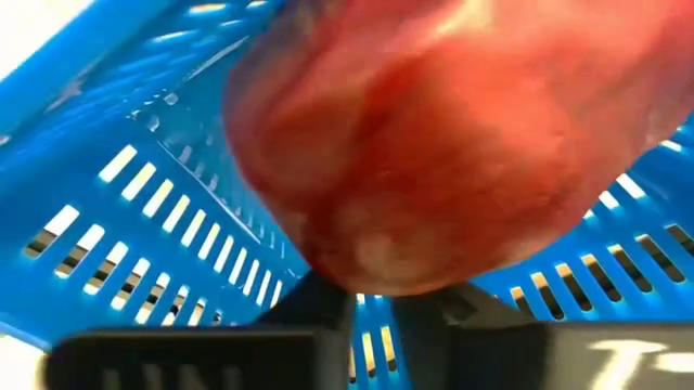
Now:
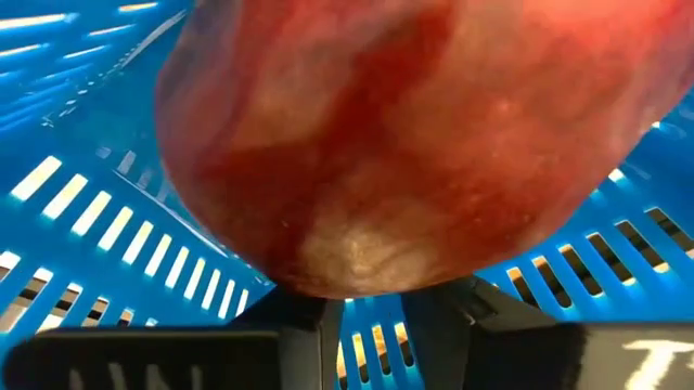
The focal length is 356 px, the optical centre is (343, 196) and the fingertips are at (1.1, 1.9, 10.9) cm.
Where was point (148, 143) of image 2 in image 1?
[208, 137]
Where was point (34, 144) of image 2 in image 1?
[118, 133]
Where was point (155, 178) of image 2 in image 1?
[207, 170]
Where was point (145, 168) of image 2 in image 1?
[200, 160]
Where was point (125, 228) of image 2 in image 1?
[183, 213]
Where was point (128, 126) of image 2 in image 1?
[196, 120]
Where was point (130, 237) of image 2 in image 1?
[187, 223]
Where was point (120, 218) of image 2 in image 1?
[180, 204]
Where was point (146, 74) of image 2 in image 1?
[218, 77]
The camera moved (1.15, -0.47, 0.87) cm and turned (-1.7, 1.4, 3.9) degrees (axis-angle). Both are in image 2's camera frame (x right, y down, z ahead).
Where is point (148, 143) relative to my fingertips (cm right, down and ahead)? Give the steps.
In image 1: (208, 137)
Lens distortion: small
Corrected for the turn = (208, 137) rotated by (1.7, -1.4, -3.9) degrees = (193, 135)
Shift in x = 193 - 148 = 45 px
Pixels from centre = 193 - 343 = -150 px
Depth = (focal length * move right - pixels from centre * move ahead) / shift = (356 * 1.15 - (-150) * 0.87) / 45 = (409.4 - (-130.5)) / 45 = 539.9 / 45 = 12.0 cm
Right of the camera = (x - centre x) * depth / focal length = (148 - 343) * 12.0 / 356 = -6.6 cm
Down from the camera = (y - centre y) * depth / focal length = (143 - 196) * 12.0 / 356 = -1.8 cm
From the fingertips = (right, down, depth) - fingertips = (-6.6, -1.8, 12.0) - (1.1, 1.9, 10.9) = (-7.7, -3.7, 1.1) cm
Between the fingers? no
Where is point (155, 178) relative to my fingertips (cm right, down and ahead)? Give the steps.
In image 1: (207, 170)
Lens distortion: small
Corrected for the turn = (207, 170) rotated by (1.7, -1.4, -3.9) degrees = (195, 169)
Shift in x = 195 - 155 = 40 px
Pixels from centre = 195 - 343 = -148 px
Depth = (focal length * move right - pixels from centre * move ahead) / shift = (356 * 1.15 - (-148) * 0.87) / 40 = (409.4 - (-128.76)) / 40 = 538.16 / 40 = 13.5 cm
Right of the camera = (x - centre x) * depth / focal length = (155 - 343) * 13.5 / 356 = -7.1 cm
Down from the camera = (y - centre y) * depth / focal length = (178 - 196) * 13.5 / 356 = -0.7 cm
From the fingertips = (right, down, depth) - fingertips = (-7.1, -0.7, 13.5) - (1.1, 1.9, 10.9) = (-8.2, -2.6, 2.6) cm
Between the fingers? no
